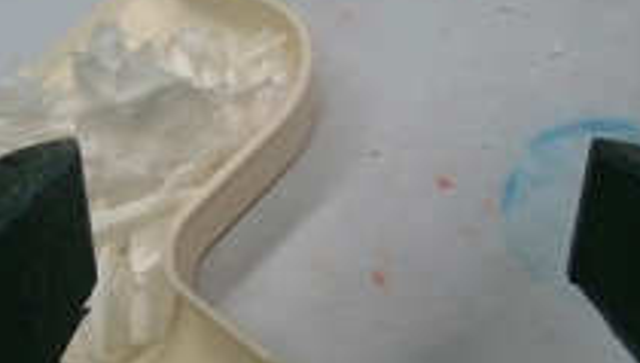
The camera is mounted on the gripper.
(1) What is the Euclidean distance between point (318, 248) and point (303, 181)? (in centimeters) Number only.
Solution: 2.0
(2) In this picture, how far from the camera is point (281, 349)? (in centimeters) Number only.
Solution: 14.6
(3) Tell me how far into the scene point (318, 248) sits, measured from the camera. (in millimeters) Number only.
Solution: 159
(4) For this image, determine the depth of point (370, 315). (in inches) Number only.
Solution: 5.8
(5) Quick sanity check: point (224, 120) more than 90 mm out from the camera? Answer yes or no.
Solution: Yes
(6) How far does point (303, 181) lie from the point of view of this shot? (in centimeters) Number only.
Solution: 17.1
